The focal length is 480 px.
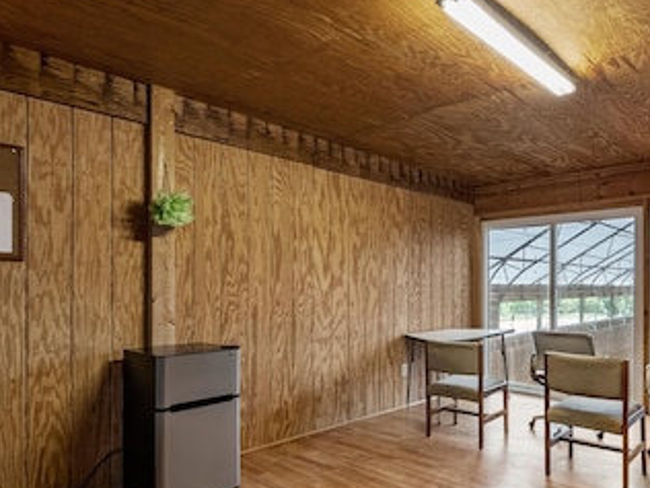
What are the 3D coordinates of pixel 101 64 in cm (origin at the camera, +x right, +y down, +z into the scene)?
(-120, -99, 307)

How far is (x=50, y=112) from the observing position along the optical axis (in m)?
3.01

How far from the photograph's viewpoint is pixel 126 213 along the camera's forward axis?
3.22 metres

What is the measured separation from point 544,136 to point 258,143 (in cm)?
229

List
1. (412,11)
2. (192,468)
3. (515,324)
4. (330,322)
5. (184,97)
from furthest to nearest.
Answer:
(515,324) > (330,322) > (184,97) > (192,468) > (412,11)

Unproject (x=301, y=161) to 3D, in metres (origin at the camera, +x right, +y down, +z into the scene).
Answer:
(-0.13, -0.65, 4.09)

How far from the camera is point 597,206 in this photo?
182 inches

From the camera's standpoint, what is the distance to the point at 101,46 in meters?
2.84

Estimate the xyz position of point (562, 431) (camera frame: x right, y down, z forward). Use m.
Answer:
(1.96, 1.53, 3.52)

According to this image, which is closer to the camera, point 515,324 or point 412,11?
point 412,11

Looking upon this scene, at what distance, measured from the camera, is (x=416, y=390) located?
4.90 meters

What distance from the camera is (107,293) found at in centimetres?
312

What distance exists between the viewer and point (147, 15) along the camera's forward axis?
2.50 metres

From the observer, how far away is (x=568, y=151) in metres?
4.13

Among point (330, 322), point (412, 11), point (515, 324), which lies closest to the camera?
point (412, 11)

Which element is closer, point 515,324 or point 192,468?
point 192,468

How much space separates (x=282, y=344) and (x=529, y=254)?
3192mm

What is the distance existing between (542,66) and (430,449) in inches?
107

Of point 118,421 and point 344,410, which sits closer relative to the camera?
point 118,421

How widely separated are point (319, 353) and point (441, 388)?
3.53ft

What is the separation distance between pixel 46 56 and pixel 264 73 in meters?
1.14

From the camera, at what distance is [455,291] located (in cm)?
542

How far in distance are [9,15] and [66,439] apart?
2176 mm
